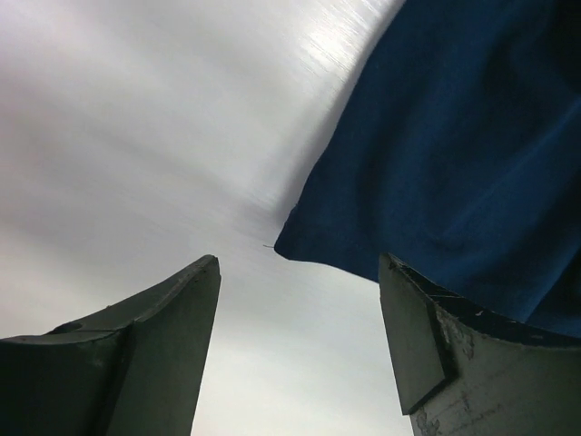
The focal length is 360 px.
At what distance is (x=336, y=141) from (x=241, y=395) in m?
0.19

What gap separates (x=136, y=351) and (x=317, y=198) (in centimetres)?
12.0

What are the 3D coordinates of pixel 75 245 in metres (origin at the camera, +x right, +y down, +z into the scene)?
(-0.115, 0.014, 0.184)

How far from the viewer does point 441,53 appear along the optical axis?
0.15 metres

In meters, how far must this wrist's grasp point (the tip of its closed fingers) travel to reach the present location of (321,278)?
0.06

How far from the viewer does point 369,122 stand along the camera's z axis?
0.16m

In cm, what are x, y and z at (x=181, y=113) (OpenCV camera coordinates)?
(-5.1, -4.7, 15.7)

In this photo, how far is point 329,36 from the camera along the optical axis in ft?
0.48

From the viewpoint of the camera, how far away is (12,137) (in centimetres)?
15.7

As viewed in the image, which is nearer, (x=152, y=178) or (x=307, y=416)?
(x=152, y=178)

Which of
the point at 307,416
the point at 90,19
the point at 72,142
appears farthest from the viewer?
the point at 307,416

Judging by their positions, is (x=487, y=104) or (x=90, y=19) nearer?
(x=90, y=19)

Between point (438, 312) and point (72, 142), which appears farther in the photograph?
point (72, 142)

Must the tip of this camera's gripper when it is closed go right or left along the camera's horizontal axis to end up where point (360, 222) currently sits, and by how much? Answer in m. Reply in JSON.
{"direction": "right", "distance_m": 0.034}

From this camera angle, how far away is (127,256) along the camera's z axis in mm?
189

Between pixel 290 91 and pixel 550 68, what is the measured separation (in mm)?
114

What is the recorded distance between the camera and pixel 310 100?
0.520 feet

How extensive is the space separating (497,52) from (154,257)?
0.19m

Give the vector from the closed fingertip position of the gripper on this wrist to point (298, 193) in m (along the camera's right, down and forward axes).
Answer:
(0.001, -0.032, 0.030)

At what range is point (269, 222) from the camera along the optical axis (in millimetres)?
186

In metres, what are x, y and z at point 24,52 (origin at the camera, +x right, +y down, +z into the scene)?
(-0.110, -0.067, 0.142)

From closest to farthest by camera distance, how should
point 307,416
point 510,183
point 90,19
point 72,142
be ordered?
1. point 90,19
2. point 72,142
3. point 510,183
4. point 307,416

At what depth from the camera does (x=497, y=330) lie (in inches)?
2.86

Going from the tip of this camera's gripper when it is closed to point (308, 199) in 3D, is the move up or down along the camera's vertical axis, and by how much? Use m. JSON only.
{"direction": "up", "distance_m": 0.029}

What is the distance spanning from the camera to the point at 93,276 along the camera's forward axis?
0.634 ft

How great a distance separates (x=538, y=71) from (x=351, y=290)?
5.58 inches

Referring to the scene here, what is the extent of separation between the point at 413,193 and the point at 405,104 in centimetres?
4.5
